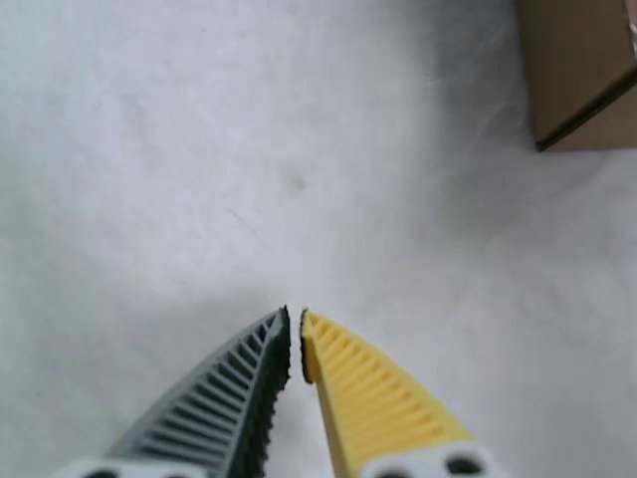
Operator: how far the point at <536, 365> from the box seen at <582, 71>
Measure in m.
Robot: Around 0.090 m.
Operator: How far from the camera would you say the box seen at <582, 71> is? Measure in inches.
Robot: Looks like 4.9 in.
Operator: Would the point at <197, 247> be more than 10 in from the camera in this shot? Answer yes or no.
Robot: No.
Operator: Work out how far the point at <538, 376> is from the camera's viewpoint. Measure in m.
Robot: I'd estimate 0.144 m.
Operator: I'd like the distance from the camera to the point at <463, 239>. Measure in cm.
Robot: It's roughly 15.2 cm from the lens.
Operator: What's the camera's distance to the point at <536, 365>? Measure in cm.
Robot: The point at <536, 365> sits about 14.5 cm away.
